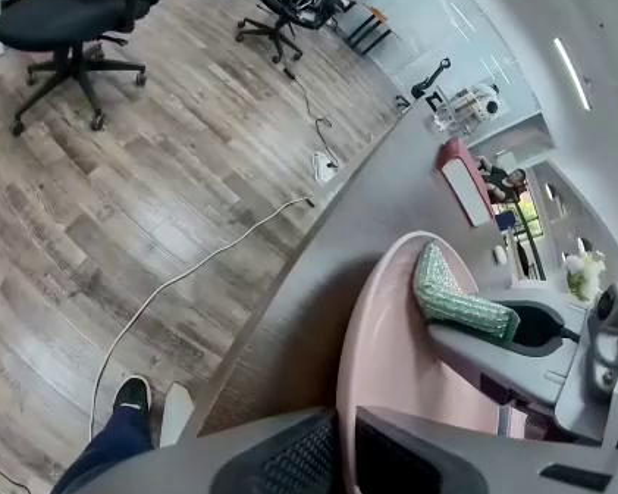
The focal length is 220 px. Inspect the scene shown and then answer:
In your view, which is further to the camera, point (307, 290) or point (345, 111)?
point (345, 111)

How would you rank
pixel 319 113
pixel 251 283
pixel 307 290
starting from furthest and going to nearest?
1. pixel 319 113
2. pixel 251 283
3. pixel 307 290

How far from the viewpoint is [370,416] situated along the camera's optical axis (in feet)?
0.25

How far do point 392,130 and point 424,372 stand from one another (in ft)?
1.10

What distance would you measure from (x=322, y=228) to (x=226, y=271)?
802mm

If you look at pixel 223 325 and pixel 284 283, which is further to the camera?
pixel 223 325

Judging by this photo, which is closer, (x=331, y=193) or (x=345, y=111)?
(x=331, y=193)

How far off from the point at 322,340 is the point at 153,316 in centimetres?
78.2

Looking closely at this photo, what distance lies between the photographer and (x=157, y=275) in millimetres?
721

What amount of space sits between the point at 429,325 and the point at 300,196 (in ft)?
3.82

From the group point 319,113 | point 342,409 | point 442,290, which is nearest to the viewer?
point 342,409

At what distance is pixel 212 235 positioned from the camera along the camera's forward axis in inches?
35.07

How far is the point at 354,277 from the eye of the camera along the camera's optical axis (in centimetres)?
14.3

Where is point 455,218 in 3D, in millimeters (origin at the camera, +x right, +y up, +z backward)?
(267, 65, -365)

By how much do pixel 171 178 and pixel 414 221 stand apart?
0.97 metres

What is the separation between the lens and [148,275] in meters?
0.70

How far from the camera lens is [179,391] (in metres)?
0.58

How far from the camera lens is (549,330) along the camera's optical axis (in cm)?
8.7

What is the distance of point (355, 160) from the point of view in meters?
1.01

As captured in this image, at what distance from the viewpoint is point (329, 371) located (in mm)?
103

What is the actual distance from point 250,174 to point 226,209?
24.9 centimetres

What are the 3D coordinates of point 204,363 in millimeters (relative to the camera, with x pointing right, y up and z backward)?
(-377, -385, -683)

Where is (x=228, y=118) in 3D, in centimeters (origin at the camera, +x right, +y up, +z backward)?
(-44.4, 70.6, -117.6)
